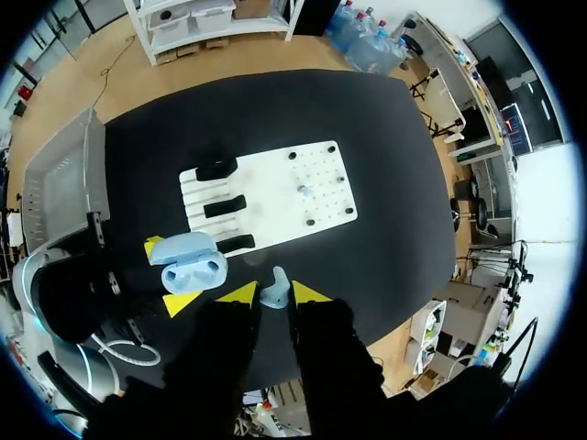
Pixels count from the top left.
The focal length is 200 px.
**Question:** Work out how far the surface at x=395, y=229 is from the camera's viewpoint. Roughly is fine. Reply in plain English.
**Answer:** In camera coordinates, the surface at x=395, y=229 has a depth of 38 centimetres.

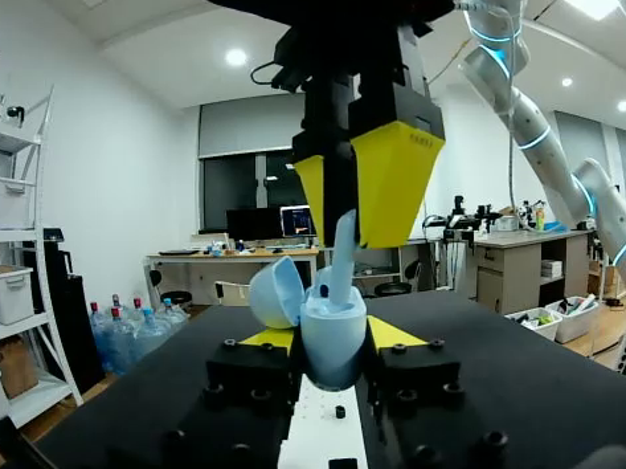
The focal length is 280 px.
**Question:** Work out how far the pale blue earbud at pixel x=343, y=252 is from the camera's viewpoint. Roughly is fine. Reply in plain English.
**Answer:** In camera coordinates, the pale blue earbud at pixel x=343, y=252 has a depth of 9 centimetres.

